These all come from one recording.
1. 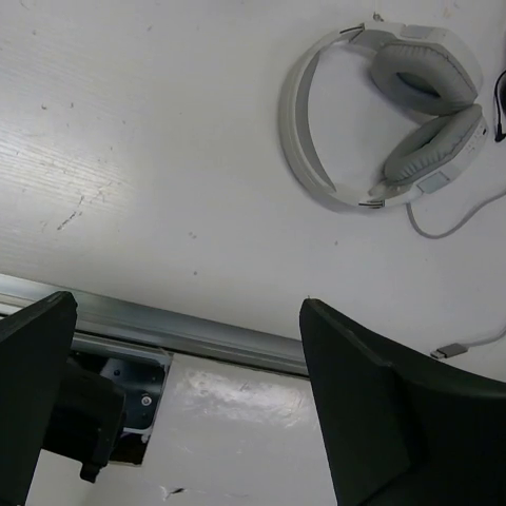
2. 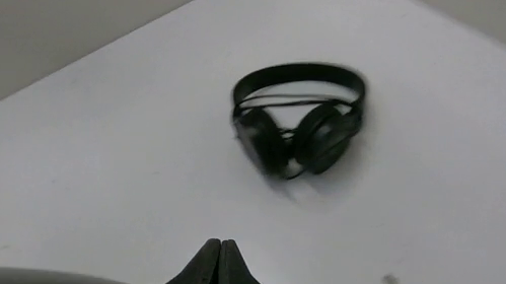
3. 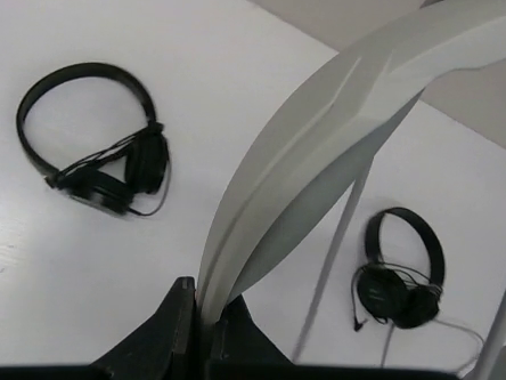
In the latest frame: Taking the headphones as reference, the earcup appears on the right side in the photo.
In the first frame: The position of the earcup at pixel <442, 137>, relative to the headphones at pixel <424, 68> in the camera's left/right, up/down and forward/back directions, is 1.0 inches right, 2.6 inches down and 0.6 inches forward.
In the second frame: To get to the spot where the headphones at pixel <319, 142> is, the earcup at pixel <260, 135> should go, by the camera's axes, 2.1 inches right, 0.4 inches down and 0.7 inches back.
